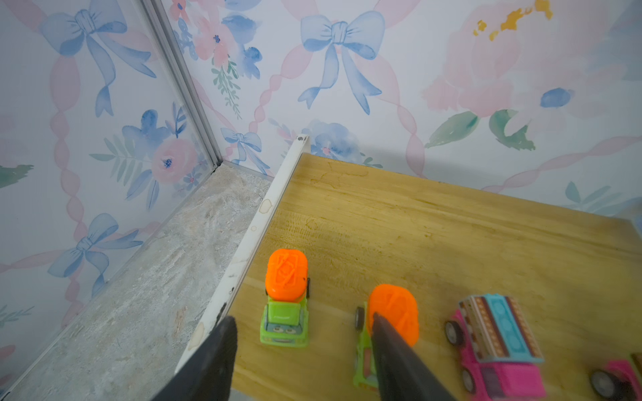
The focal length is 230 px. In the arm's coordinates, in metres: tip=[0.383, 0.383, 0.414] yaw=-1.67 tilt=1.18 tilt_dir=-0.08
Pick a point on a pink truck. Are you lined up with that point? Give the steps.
Pink truck: pixel (491, 335)
Spot straight below the gripper: (304, 354)
Error right in the image ≈ 0.097 m
Error up in the image ≈ 0.003 m
Image right, in the arm's axes = (cos(yaw), sin(yaw)) = (cos(-1.67), sin(-1.67)) = (-0.099, -0.995)
Image up, in the arm's axes = (-sin(yaw), cos(yaw)) = (0.995, -0.099)
Move = error right × image right + error up × image up = 0.097 × (-0.099, -0.995) + 0.003 × (0.995, -0.099) = (-0.007, -0.097) m
Target = tip + move = (0.383, 0.383) + (-0.007, -0.097) = (0.376, 0.286) m
Distance to move = √((-0.007)² + (-0.097)²) = 0.097 m
Lined up (within 0.02 m)? 0.097 ≥ 0.02, so no
